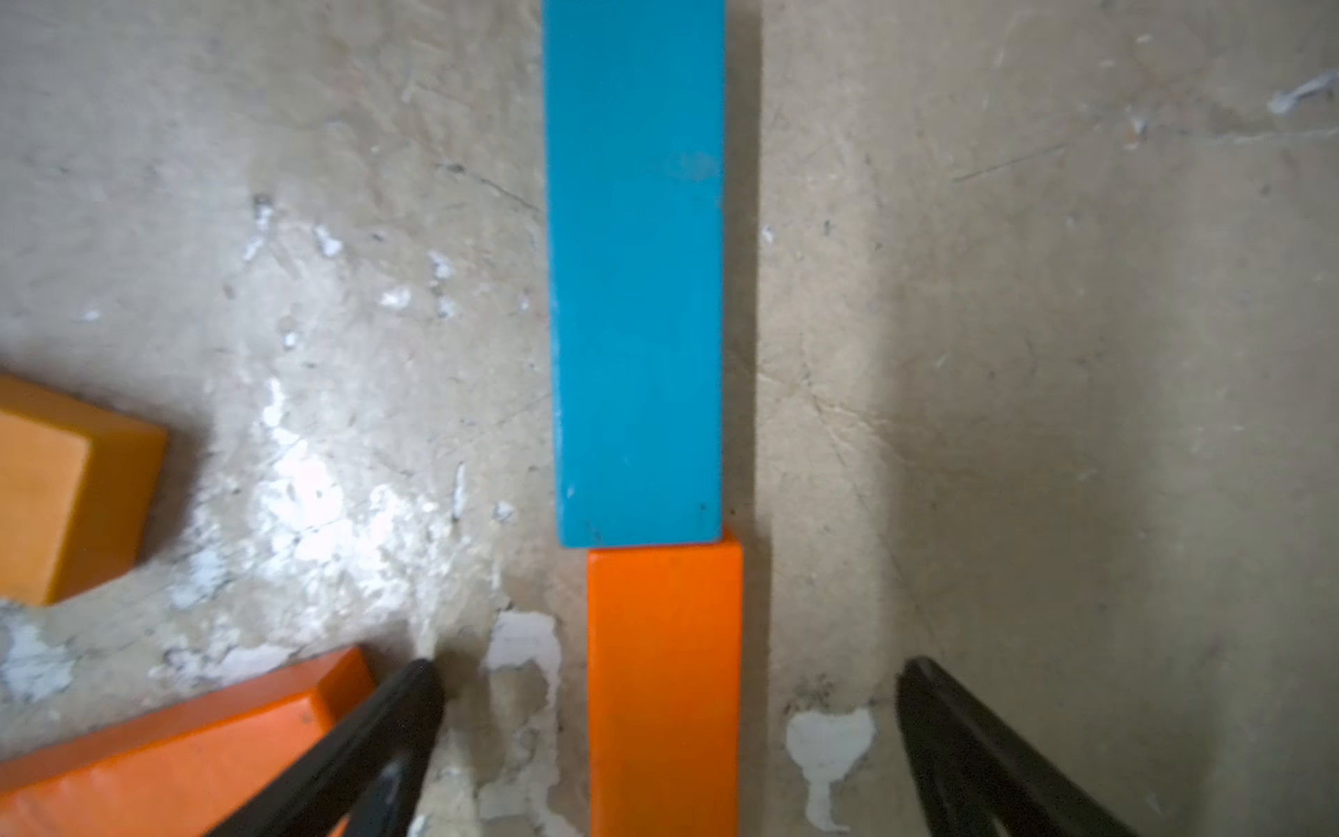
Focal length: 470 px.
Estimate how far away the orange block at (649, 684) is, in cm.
8.7
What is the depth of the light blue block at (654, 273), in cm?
7.7
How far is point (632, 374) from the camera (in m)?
0.080
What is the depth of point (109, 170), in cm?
8.3
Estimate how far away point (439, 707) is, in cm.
9.7
